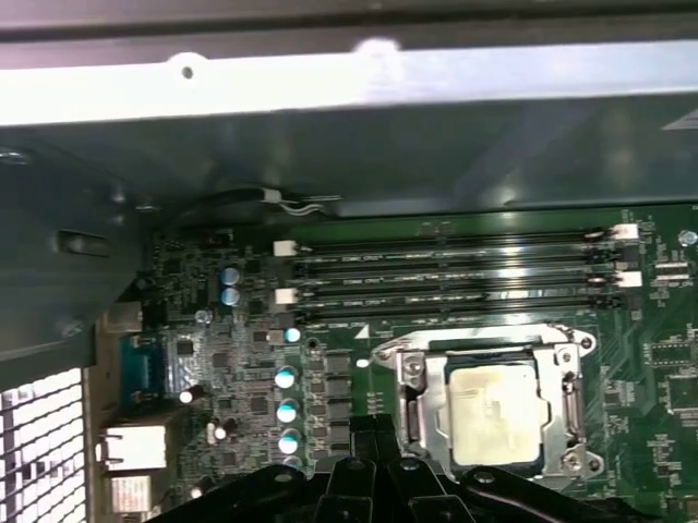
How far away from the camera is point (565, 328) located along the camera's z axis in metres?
0.198

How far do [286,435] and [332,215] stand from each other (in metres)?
0.101

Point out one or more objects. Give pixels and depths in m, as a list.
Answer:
- green motherboard [218, 326]: 0.199 m

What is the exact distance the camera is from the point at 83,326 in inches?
5.50

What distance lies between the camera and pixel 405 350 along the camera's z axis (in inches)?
7.76

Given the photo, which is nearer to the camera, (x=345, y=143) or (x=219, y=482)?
(x=345, y=143)

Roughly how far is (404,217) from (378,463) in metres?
0.109

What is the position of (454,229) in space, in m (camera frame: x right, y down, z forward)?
(0.050, -0.017, 0.200)

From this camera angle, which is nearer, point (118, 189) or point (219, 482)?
point (118, 189)

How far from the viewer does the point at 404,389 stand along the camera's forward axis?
0.195 meters

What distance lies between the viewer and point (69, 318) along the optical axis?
5.10 inches

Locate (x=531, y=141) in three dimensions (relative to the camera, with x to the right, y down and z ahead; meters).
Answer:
(0.047, -0.032, 0.109)

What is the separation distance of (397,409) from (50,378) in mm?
136

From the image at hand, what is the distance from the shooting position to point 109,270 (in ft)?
0.447

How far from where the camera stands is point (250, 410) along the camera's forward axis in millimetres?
197

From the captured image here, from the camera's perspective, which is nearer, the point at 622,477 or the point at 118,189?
the point at 118,189

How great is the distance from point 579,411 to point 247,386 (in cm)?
15.1

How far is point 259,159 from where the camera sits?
12.0 cm
